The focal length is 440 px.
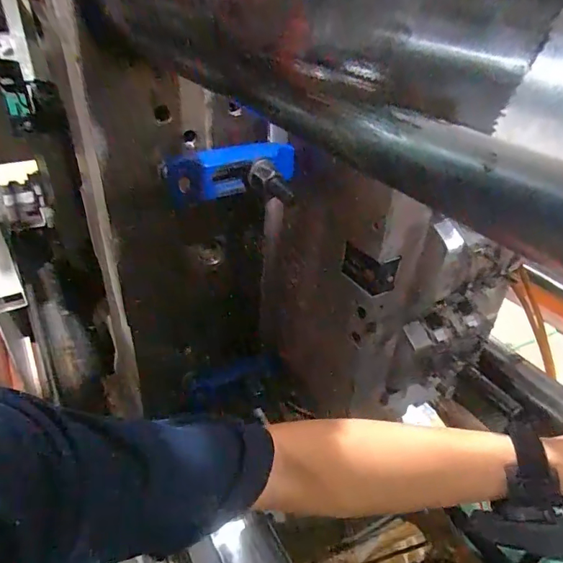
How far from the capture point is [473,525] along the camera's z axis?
1272 millimetres

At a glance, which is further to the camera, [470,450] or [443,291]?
[443,291]

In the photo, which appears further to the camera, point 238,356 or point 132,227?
point 238,356

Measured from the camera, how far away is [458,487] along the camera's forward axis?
33.2 centimetres

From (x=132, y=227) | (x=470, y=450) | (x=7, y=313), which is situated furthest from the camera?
(x=7, y=313)

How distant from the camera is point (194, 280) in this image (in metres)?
0.55

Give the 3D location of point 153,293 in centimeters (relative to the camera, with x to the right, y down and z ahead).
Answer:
(-16.1, 1.5, 55.7)

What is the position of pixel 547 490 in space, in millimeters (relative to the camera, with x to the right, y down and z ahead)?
(719, 565, 1197)

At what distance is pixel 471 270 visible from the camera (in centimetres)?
42.7

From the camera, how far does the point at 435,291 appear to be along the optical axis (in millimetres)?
436

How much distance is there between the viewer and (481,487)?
0.33 m

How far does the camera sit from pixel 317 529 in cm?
128.4

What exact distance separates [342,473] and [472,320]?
0.29 m

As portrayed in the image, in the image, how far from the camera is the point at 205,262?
1.753 ft

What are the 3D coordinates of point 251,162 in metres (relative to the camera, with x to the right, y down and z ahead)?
(-0.029, -0.115, 0.429)

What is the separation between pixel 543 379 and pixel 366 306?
0.51 metres

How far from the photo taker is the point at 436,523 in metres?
1.31

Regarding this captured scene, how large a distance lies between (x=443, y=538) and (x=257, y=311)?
44.27 inches

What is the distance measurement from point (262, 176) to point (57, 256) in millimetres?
786

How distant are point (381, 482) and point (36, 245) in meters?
0.96

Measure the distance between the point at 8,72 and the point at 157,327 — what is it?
0.52m

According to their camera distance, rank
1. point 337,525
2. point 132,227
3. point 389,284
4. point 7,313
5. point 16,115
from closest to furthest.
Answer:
1. point 389,284
2. point 132,227
3. point 7,313
4. point 16,115
5. point 337,525
